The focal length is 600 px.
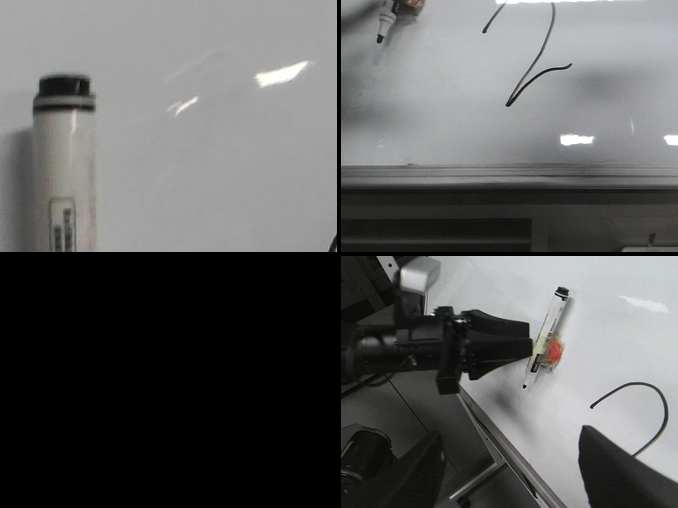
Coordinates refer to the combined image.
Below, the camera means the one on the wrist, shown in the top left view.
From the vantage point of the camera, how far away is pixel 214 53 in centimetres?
17.9

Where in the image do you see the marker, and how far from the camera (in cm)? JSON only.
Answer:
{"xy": [65, 238], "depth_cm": 13.2}

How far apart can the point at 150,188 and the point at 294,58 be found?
0.064 meters

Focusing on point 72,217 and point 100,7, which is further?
point 100,7

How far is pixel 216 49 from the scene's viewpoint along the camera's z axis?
0.179 metres

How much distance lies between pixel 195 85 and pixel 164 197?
0.033 m

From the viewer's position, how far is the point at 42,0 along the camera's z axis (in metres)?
0.156

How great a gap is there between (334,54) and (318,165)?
3.6 centimetres

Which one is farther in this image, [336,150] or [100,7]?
[336,150]

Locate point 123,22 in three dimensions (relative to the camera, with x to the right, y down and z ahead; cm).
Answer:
(-1.2, -2.8, 16.6)

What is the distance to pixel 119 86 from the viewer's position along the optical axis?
0.540 ft

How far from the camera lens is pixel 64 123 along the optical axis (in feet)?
0.432

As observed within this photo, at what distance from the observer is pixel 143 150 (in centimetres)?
16.6

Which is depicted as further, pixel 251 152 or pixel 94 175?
pixel 251 152

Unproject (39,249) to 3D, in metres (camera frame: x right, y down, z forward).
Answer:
(-0.029, 0.027, 0.132)

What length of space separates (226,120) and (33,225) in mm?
64

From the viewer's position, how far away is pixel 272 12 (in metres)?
0.190

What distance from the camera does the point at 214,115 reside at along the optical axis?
17.8 cm
